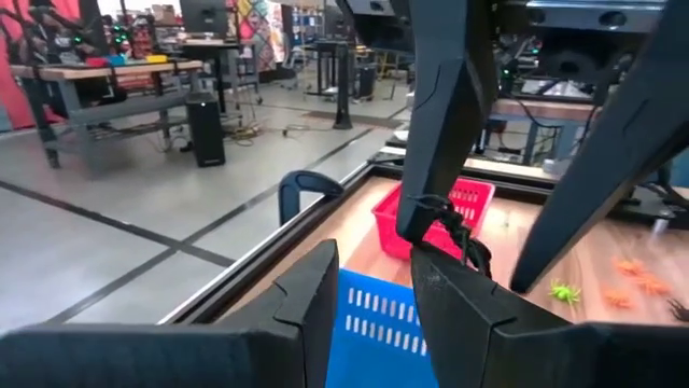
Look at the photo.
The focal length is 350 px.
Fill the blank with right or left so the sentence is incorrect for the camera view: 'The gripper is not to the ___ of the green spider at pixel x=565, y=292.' left
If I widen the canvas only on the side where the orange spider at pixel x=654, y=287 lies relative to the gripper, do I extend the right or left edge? right
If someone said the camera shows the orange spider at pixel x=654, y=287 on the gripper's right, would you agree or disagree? agree
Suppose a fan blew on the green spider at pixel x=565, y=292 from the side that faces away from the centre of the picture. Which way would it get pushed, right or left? left
